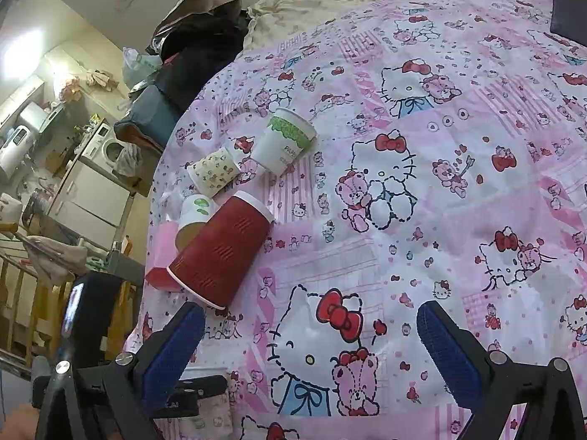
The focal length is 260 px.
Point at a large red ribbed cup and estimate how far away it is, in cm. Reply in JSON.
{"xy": [212, 266], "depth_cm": 26.7}
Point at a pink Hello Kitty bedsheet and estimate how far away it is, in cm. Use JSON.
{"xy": [475, 170], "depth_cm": 22.4}
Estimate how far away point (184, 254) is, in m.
0.272
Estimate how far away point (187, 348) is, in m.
0.091
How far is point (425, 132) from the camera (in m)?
0.276
